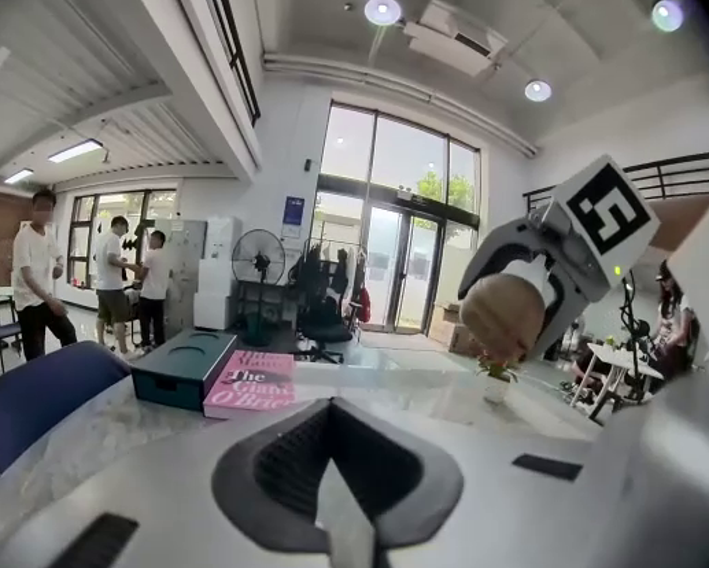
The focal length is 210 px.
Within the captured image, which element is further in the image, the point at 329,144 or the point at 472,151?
the point at 472,151

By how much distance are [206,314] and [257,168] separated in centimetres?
245.7

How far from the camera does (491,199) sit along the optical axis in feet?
12.97

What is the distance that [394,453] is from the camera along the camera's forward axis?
0.06 meters

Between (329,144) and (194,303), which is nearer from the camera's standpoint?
(194,303)

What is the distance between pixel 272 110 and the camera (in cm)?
292.2

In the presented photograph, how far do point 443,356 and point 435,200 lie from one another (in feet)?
9.83

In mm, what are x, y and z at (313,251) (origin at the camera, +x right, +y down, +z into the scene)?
(-597, -480, 2982)

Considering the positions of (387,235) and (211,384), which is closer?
(211,384)

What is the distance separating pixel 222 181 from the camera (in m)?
2.81

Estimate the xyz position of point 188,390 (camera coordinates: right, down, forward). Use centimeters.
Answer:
(-27.9, 18.0, 25.8)

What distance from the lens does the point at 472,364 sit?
283.2 cm

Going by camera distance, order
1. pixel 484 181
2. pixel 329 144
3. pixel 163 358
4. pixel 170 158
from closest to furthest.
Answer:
pixel 163 358, pixel 170 158, pixel 329 144, pixel 484 181

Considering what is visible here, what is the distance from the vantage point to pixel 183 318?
7.911ft

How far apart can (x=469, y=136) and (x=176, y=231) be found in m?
5.99

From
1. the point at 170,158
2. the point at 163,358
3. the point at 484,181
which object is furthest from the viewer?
the point at 484,181

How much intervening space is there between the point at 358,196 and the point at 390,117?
2057 mm

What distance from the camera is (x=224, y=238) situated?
8.589 feet

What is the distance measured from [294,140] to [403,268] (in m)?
3.04

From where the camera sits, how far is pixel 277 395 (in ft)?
1.11

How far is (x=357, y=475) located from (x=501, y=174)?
5.83 meters

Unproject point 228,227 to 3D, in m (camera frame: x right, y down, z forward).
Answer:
(-1.807, -0.862, 2.636)

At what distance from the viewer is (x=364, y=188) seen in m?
3.65
